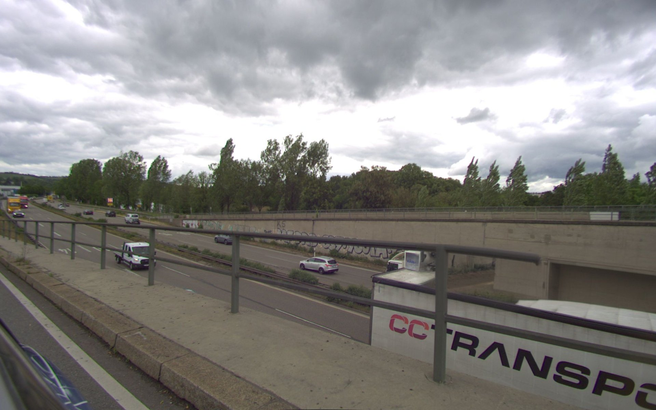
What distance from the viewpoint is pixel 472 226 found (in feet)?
106

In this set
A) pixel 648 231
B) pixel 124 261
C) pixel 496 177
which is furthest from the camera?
pixel 496 177

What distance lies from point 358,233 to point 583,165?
2502 centimetres

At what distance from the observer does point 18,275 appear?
7.44 meters

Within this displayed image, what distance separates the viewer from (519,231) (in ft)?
97.6

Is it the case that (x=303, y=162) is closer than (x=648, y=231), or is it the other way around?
(x=648, y=231)

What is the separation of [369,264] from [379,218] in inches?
362

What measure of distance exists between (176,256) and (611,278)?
4145cm

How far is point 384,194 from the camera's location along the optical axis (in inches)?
1989

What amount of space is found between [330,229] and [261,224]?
1460cm

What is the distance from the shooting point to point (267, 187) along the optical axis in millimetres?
77296

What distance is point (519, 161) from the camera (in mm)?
40776

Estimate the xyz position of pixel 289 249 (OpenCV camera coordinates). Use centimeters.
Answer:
(-471, 632, 4877)

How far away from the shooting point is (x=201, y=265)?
35.8 metres

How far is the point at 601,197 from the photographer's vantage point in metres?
38.7

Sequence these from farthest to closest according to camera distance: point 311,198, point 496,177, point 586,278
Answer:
point 311,198 → point 496,177 → point 586,278

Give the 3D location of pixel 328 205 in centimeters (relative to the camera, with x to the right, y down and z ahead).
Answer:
(90, 36, 5867)

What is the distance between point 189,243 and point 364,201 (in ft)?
90.4

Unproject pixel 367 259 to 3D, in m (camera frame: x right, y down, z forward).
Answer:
(5.23, 6.38, 40.15)

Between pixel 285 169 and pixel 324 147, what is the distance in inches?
379

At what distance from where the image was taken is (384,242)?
38716 mm

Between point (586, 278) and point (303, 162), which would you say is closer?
point (586, 278)

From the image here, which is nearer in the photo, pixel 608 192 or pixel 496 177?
pixel 608 192
